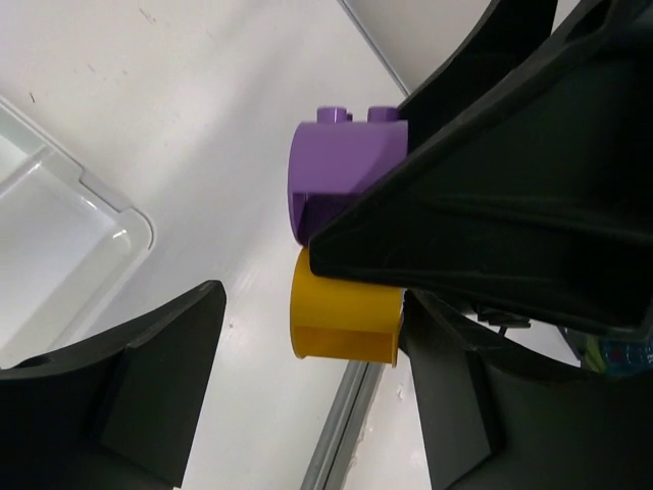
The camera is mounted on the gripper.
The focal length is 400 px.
Which has the larger distance to the camera, the spot at pixel column 534, row 358 or the metal strip at column 342, row 429? The metal strip at column 342, row 429 is the more distant one.
